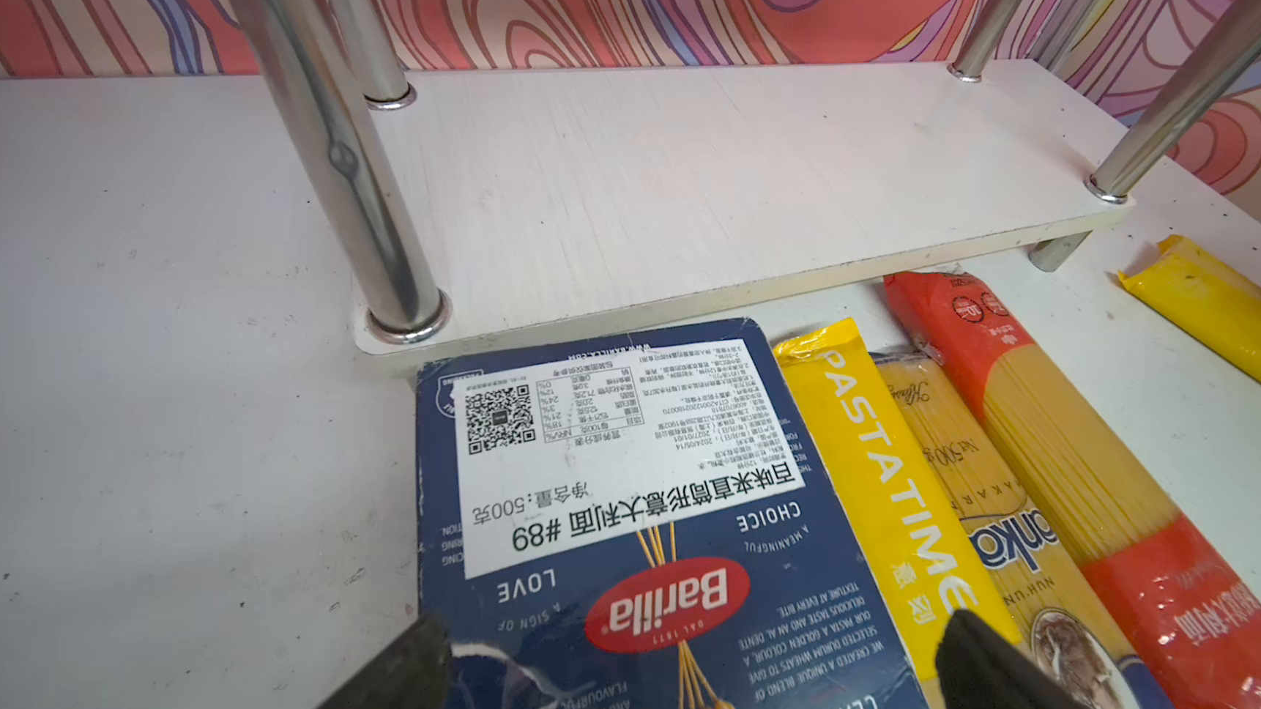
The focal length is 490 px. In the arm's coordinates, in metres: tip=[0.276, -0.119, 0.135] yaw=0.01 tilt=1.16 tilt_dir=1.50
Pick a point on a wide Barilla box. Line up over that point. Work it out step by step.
Wide Barilla box: pixel (646, 582)
Spot straight below the gripper: (656, 689)
Offset right in the image ≈ -0.004 m
Offset up in the image ≈ 0.026 m
Image right, in the arm's axes = (cos(yaw), sin(yaw)) = (cos(0.01), sin(0.01)) = (1.000, 0.010)
Image up, in the arm's axes = (-sin(yaw), cos(yaw)) = (-0.010, 1.000)
Move = offset right · image right + offset up · image up = -0.004 · (1.000, 0.010) + 0.026 · (-0.010, 1.000) = (-0.004, 0.026) m
Target = tip + move = (0.276, -0.119) + (-0.004, 0.026) = (0.272, -0.093) m
Distance to move = √((-0.004)² + 0.026²) = 0.026 m
Lined up already (within 0.02 m)? 0.026 ≥ 0.02, so no
